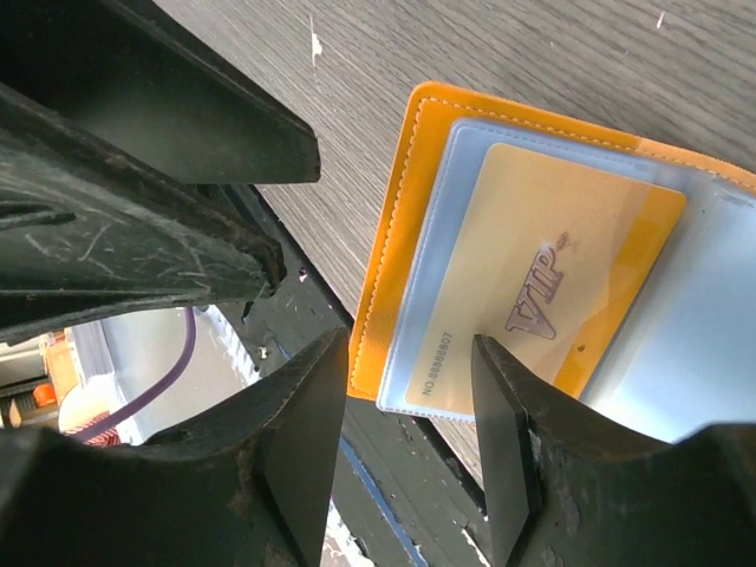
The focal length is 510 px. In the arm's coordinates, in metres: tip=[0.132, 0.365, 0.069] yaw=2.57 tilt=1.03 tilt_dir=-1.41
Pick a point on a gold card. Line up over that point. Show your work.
Gold card: pixel (567, 227)
Going straight down, the gripper lands at: (404, 343)
Offset right in the picture ≈ 0.037 m
Offset up in the picture ≈ 0.035 m
Picture right, in the arm's axes = (cos(yaw), sin(yaw)) = (cos(2.57), sin(2.57)) = (-0.841, 0.541)
Picture up, in the arm's axes = (-sin(yaw), cos(yaw)) = (-0.541, -0.841)
Move = offset right × picture right + offset up × picture up = 0.037 × (-0.841, 0.541) + 0.035 × (-0.541, -0.841) = (-0.050, -0.009) m
New position = tip + move = (0.132, 0.365) + (-0.050, -0.009) = (0.082, 0.356) m
Distance to move = √((-0.050)² + (-0.009)²) = 0.051 m
Lined up already (within 0.02 m)? 0.051 ≥ 0.02, so no
